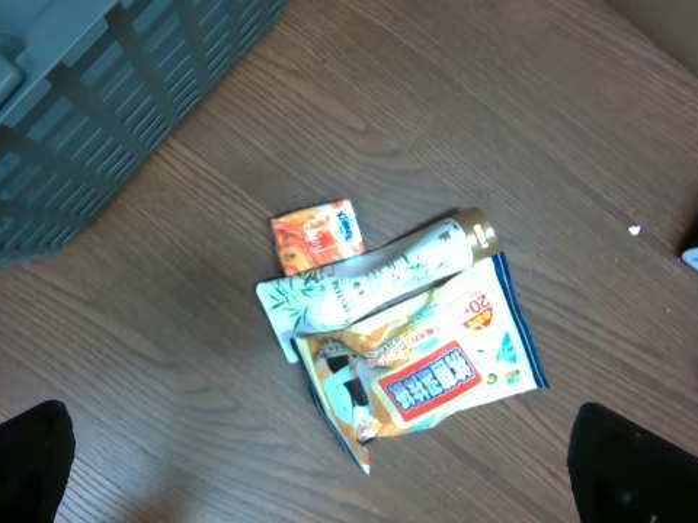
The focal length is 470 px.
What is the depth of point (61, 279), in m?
0.424
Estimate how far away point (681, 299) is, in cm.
47.6
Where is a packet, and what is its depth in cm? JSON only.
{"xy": [436, 356], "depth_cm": 41.7}
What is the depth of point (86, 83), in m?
0.234
